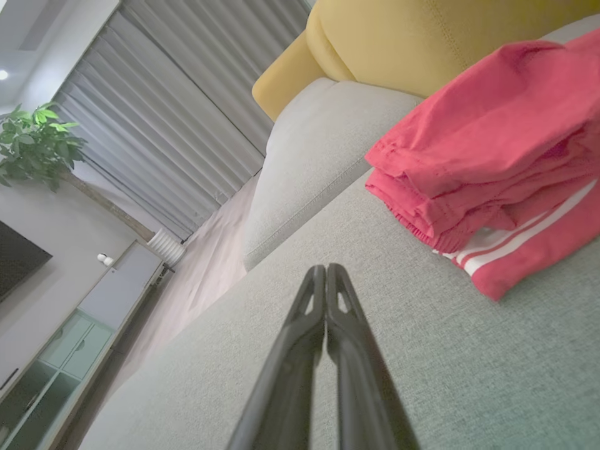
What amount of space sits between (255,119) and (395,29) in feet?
10.858

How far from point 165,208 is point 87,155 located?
1.022 meters

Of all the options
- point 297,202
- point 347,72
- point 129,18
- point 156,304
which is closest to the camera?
point 297,202

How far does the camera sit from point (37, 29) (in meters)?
3.061

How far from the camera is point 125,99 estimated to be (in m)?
3.587

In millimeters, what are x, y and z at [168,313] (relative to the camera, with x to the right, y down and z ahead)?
(-963, 652, 2279)

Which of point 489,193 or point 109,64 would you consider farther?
point 109,64

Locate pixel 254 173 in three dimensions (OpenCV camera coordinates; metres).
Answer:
(-0.566, -0.634, 3.953)

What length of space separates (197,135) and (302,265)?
3.784 metres

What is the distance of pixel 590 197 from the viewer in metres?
0.155

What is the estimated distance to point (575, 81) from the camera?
0.557ft

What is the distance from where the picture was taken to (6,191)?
9.163 feet

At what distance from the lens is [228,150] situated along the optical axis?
3.847 metres

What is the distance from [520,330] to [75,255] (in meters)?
3.537

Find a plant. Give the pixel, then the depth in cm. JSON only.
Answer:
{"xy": [35, 144], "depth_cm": 291.9}

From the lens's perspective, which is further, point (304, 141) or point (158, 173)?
point (158, 173)

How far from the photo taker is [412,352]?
0.580 ft

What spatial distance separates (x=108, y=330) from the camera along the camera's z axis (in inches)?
89.64
